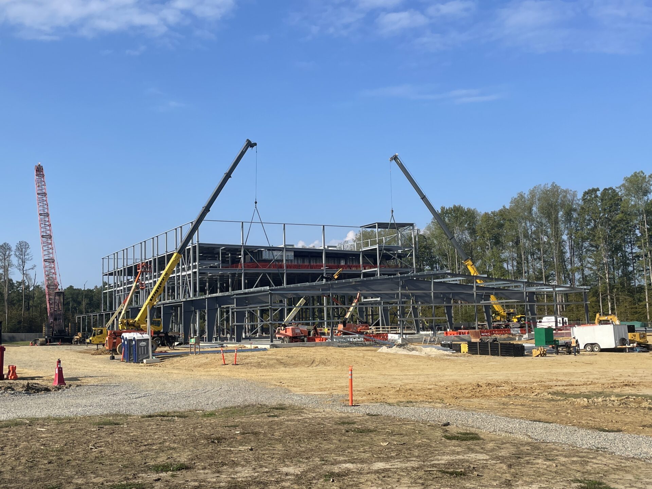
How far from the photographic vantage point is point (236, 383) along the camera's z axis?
2503 cm

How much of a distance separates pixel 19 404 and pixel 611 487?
658 inches

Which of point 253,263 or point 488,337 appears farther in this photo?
point 253,263

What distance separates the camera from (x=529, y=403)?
18.3 metres

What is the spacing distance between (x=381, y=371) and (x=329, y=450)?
20541 mm

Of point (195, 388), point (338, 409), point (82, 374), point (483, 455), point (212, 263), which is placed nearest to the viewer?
point (483, 455)

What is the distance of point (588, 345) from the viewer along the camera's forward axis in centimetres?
4481

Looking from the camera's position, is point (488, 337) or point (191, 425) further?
point (488, 337)

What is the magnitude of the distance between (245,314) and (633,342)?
1248 inches

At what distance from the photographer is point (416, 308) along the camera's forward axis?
76125mm

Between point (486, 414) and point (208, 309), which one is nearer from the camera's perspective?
point (486, 414)

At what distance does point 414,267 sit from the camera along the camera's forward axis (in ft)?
252

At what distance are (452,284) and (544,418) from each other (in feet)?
146

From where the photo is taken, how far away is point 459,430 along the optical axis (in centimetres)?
1352

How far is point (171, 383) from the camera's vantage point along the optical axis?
1001 inches

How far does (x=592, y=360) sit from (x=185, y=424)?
97.2ft

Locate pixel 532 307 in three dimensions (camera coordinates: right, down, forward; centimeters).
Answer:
(2208, 671, 6844)

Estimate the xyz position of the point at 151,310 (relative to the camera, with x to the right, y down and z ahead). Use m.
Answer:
(-16.09, 6.10, 59.09)

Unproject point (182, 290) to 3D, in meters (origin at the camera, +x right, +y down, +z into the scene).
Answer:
(-16.25, 5.16, 72.25)

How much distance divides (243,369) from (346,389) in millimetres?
11696

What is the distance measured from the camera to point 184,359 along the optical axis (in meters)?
38.7

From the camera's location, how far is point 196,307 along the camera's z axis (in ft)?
200

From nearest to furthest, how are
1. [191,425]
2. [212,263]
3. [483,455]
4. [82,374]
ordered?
1. [483,455]
2. [191,425]
3. [82,374]
4. [212,263]
